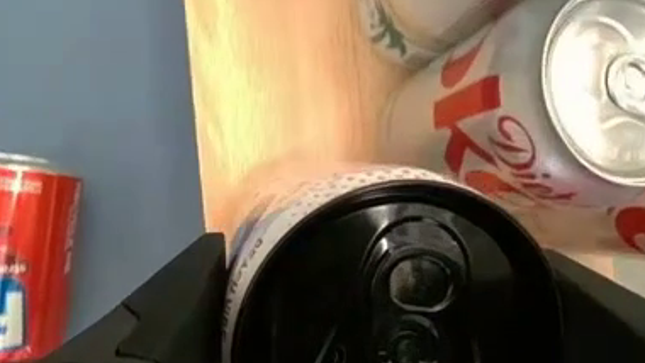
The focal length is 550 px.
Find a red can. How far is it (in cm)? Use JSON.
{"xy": [4, 289], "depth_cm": 29.8}
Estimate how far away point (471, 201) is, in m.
0.089
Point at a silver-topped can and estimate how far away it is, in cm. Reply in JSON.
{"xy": [562, 111], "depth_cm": 13.5}
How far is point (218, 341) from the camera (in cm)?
8.6
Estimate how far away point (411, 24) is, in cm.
20.9
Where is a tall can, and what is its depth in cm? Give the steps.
Pixel: (392, 355)
Edge pixels: (224, 325), (559, 325)
Size in the image = 559 - 224 = 335 px
Actual size ~ 5.5 cm
Distance from the camera = focal length * actual size / size in the image = 550 * 5.5 / 335 = 9.0 cm
